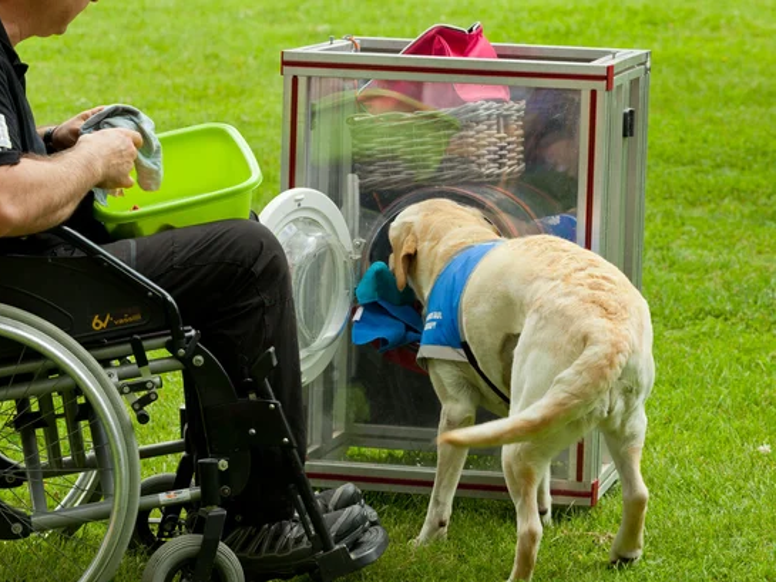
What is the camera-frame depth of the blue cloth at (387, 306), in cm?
886.0
